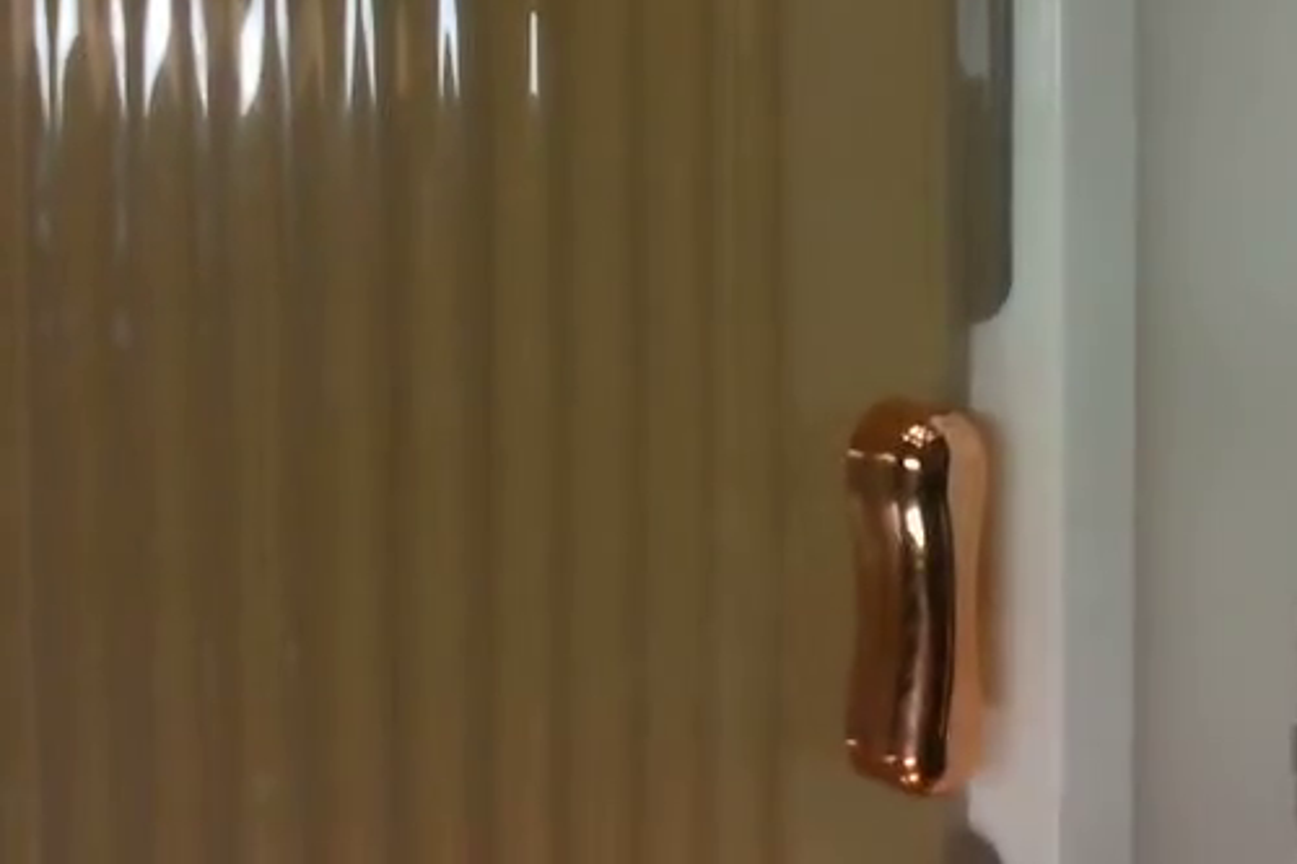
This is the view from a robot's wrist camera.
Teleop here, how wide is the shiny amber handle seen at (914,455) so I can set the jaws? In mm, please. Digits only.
14

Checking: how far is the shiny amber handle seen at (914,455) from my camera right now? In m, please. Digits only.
0.181

